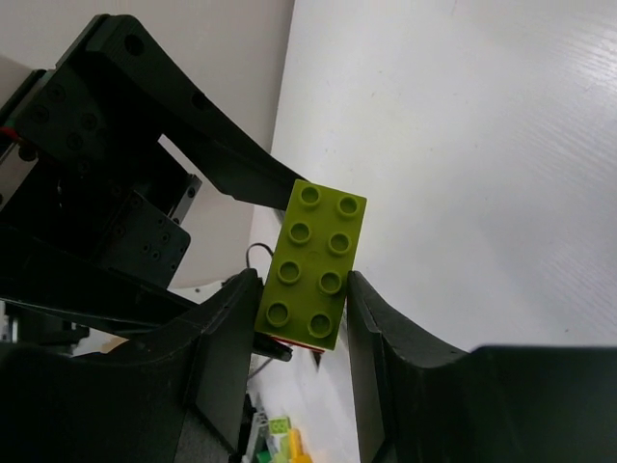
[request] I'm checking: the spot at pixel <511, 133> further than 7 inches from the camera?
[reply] Yes
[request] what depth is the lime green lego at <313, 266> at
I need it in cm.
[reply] 14.3 centimeters
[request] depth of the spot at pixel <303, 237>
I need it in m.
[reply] 0.148 meters
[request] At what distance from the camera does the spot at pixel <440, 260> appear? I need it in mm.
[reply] 361 millimeters
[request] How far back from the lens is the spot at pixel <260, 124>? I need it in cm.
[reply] 74.8 centimeters
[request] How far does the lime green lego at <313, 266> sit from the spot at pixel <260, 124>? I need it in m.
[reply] 0.654 meters
